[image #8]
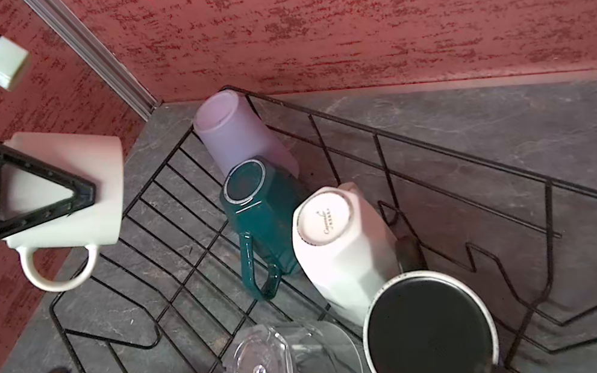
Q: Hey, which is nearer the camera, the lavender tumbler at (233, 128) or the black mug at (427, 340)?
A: the black mug
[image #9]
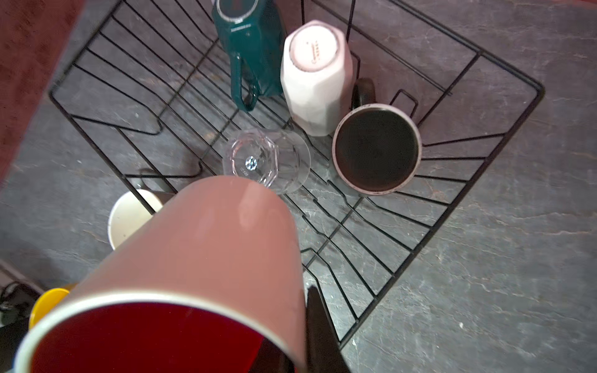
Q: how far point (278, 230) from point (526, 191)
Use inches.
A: 14.2 in
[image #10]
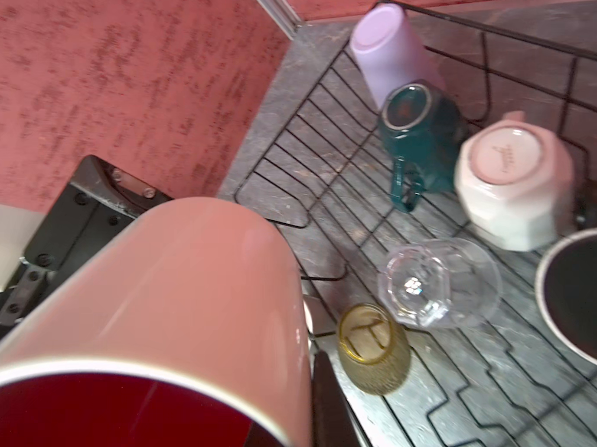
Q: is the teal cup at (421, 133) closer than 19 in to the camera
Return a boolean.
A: true
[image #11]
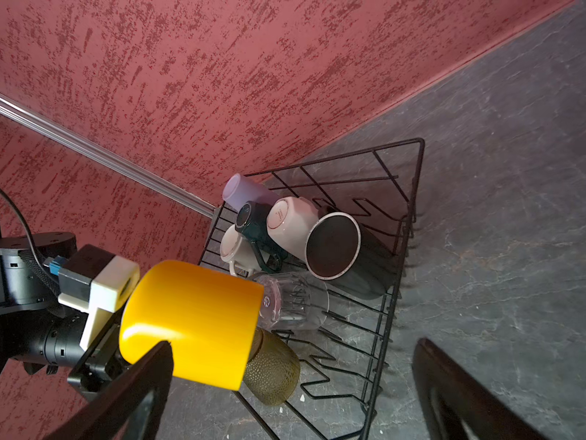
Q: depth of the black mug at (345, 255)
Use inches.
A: 10.9 in
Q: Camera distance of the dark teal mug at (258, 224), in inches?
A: 16.8 in
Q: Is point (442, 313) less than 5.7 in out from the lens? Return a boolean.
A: false
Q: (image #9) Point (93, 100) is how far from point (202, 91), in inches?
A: 9.4 in
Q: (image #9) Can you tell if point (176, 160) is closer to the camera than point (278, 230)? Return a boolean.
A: false
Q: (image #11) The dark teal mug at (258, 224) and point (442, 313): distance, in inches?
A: 11.3 in
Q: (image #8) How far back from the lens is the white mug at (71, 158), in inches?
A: 11.3 in
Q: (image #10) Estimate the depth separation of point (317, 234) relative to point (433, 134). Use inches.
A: 8.3 in
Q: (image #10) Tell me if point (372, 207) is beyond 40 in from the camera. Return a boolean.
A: false
